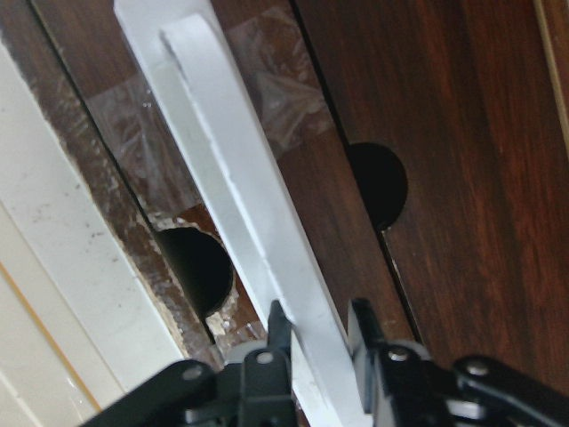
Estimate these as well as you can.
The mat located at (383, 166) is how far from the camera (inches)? I can't find the mat in this picture.
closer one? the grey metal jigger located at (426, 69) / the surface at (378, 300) This photo doesn't show any grey metal jigger.
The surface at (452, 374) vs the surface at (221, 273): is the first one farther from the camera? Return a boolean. False
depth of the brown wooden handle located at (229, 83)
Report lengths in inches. This photo doesn't show any brown wooden handle.
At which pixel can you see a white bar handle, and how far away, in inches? (259, 205), 4.9 inches
